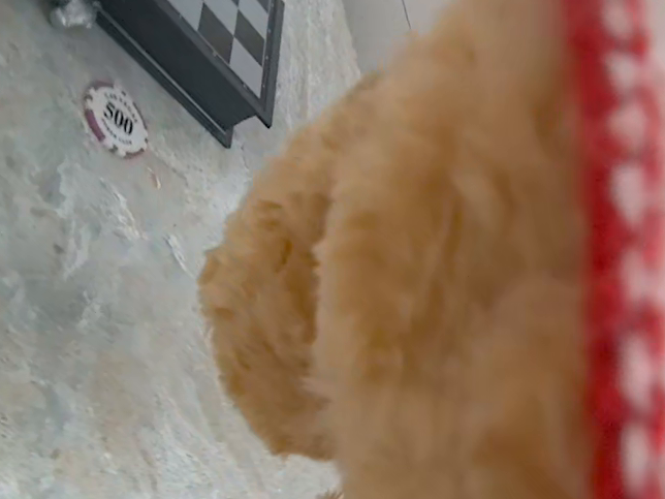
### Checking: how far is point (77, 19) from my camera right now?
16.7 inches.

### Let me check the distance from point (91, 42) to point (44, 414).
8.2 inches.

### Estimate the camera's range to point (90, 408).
14.0 inches.

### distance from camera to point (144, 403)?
15.0 inches.

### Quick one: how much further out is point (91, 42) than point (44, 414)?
4.2 inches.

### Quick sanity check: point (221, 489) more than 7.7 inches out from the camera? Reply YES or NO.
YES.

